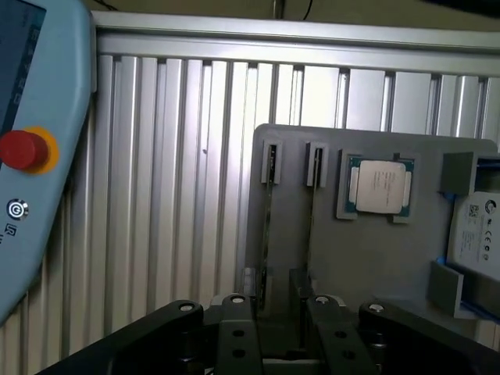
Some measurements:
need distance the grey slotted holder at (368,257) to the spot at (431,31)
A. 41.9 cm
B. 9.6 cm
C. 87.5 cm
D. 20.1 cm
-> D
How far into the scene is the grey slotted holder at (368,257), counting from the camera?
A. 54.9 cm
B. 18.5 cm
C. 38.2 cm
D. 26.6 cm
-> D
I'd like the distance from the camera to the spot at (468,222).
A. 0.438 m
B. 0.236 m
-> B
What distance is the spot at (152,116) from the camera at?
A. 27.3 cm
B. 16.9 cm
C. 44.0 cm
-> A
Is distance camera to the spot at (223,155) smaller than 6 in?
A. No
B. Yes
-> A
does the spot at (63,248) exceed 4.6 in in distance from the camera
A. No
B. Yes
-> B
